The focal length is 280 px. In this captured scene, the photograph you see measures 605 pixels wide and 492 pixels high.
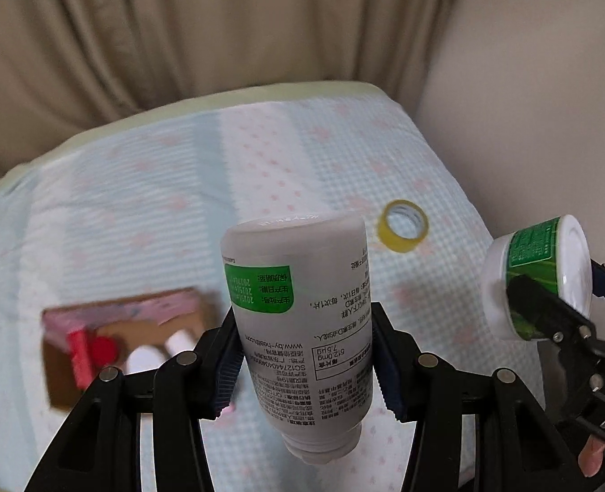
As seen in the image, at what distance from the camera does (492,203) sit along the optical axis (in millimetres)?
640

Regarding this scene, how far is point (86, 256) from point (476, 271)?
809 mm

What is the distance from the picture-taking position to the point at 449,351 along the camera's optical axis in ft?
1.268

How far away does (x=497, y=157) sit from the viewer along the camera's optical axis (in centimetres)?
57.6

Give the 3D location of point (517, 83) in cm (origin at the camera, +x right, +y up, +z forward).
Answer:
(51.5, 39.2, 41.9)

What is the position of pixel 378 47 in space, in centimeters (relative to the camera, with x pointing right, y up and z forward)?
(23.5, 62.0, 67.3)

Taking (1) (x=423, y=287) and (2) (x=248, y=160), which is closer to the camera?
(1) (x=423, y=287)

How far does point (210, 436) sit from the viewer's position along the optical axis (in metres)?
0.339

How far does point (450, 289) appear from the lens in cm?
44.2

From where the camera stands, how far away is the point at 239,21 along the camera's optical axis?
524mm

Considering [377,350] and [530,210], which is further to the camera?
[530,210]

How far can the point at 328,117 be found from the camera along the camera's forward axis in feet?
2.210

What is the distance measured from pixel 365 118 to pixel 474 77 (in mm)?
356

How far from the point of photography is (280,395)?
88mm

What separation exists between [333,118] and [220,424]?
0.725 meters

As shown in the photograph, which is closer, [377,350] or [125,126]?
[377,350]

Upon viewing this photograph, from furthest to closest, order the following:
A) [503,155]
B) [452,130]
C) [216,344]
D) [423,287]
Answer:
[452,130] > [503,155] > [423,287] > [216,344]

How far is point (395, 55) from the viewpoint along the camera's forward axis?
2.306 feet

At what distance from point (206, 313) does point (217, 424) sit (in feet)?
0.620

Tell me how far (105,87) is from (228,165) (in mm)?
474

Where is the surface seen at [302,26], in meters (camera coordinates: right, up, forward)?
(-0.005, 0.611, 0.587)

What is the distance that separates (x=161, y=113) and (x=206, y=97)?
5.52 inches

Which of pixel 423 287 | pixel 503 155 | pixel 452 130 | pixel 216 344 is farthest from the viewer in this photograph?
pixel 452 130
